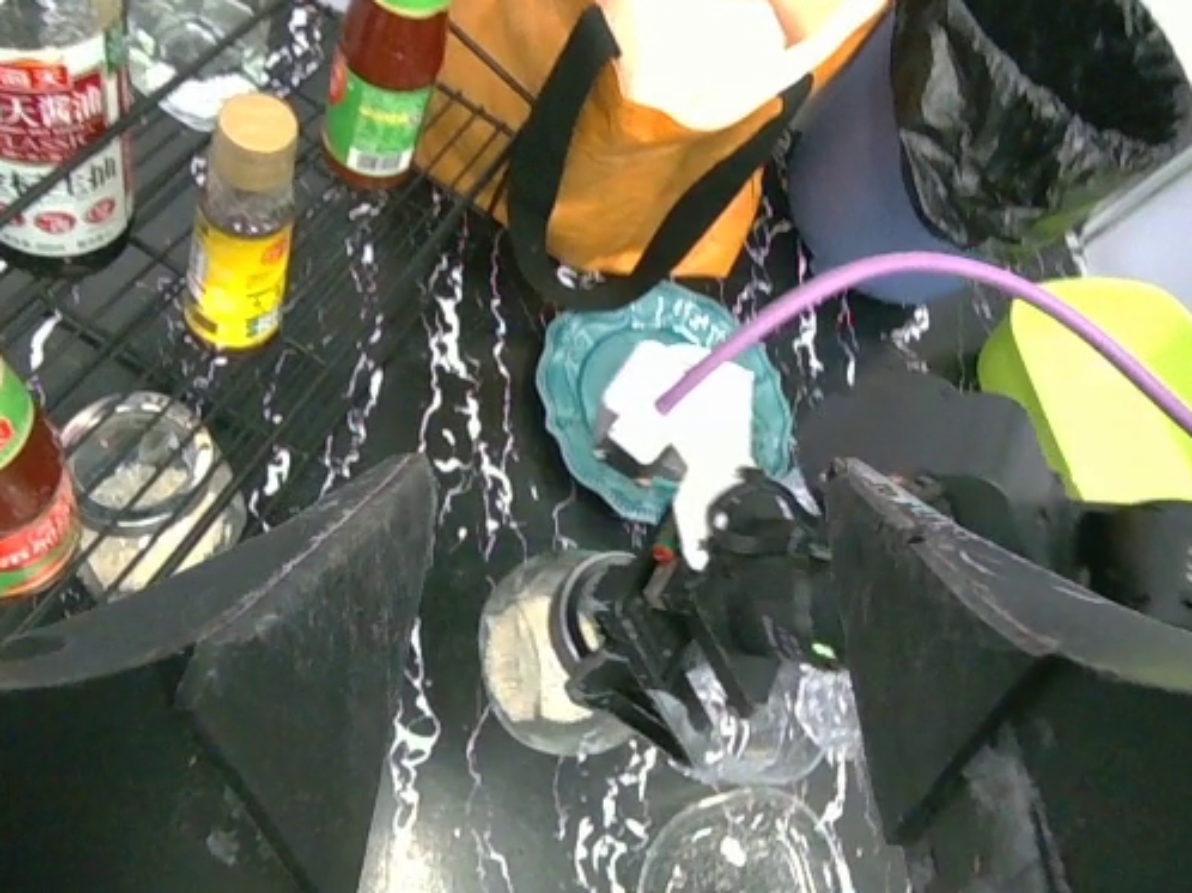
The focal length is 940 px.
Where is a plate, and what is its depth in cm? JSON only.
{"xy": [590, 348], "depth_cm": 70.5}
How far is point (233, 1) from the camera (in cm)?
46.7
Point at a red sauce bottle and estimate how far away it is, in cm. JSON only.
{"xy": [391, 44], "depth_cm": 44.8}
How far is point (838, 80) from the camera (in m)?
0.805
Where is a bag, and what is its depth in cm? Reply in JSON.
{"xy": [659, 204], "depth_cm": 67.2}
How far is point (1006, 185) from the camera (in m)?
0.654
